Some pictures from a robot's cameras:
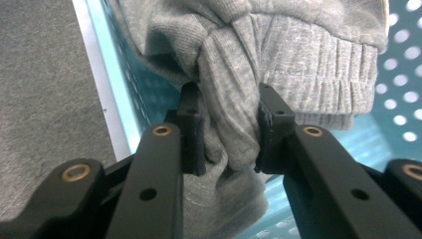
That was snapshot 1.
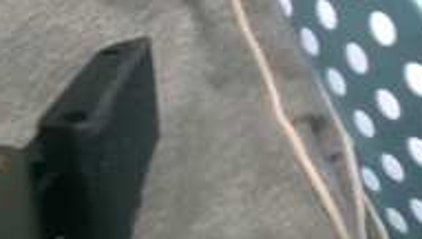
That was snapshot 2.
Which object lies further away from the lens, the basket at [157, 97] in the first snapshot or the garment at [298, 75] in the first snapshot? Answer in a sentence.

The farther one is the basket.

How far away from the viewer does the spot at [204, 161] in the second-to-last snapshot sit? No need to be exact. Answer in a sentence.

It's roughly 94 mm from the lens.

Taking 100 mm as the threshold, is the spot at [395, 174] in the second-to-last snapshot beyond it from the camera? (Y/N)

N

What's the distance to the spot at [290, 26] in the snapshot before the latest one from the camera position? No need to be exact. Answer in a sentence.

I'd estimate 108 mm.

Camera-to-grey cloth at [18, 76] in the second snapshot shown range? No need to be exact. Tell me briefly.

Estimated at 136 mm.

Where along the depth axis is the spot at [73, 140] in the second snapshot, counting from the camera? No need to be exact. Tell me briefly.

About 76 mm.

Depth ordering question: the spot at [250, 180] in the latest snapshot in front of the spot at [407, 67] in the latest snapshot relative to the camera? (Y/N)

N

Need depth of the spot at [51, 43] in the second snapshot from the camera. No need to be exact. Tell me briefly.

Roughly 138 mm from the viewpoint.

